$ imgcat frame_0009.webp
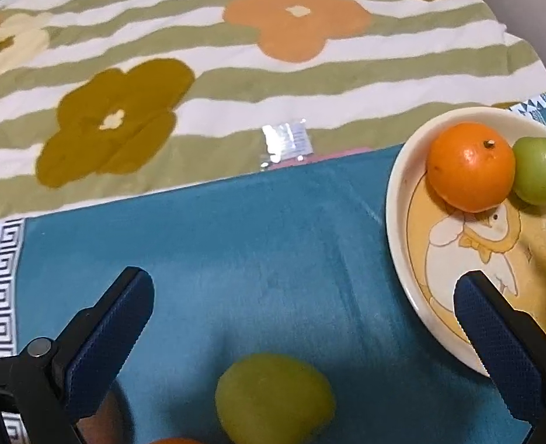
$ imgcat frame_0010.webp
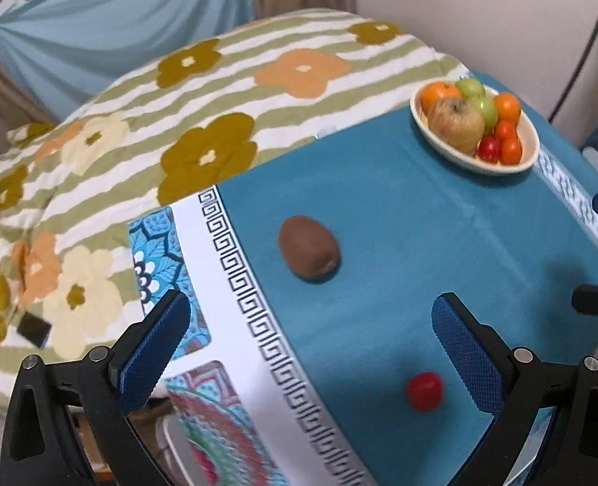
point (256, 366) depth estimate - 0.241 m.
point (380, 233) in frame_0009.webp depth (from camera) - 0.225 m.
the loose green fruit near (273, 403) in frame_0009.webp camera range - 0.140 m.
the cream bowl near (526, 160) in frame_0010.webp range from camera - 0.278 m.
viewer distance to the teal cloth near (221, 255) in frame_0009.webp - 0.224 m.
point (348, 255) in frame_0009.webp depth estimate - 0.220 m.
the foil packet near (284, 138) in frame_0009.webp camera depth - 0.493 m.
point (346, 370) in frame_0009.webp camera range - 0.188 m.
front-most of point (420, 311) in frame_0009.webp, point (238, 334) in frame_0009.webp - Point (420, 311) in frame_0009.webp.
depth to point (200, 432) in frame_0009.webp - 0.175 m.
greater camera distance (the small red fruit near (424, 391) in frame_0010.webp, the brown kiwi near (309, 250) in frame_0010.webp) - The brown kiwi.
